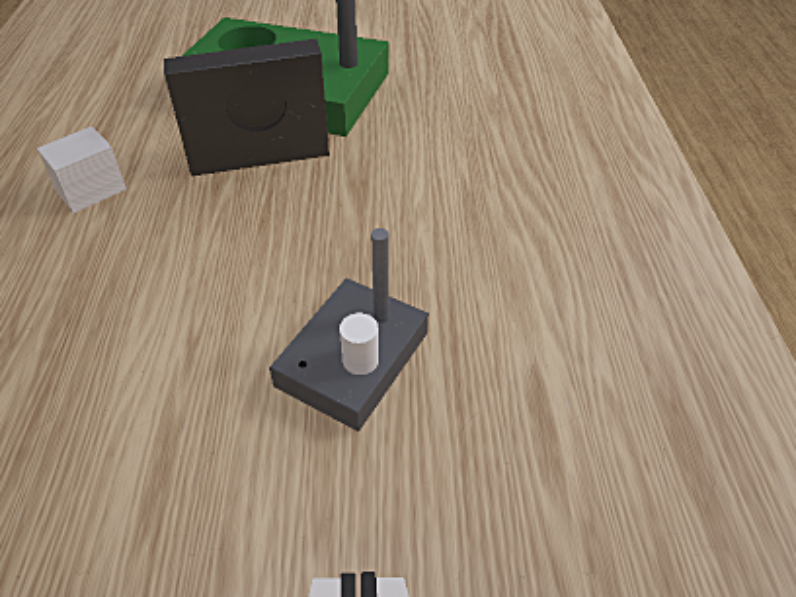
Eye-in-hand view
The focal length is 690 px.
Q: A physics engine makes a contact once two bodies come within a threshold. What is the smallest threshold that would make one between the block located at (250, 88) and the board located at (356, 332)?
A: 5.7 inches.
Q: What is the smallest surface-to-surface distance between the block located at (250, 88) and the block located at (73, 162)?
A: 1.9 inches.
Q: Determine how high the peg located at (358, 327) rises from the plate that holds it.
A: 1.1 inches.
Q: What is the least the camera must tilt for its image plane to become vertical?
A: 48 degrees.
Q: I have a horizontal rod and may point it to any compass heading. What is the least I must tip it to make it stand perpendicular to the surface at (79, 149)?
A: 88 degrees.
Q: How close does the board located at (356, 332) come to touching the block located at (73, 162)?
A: 7.9 inches.
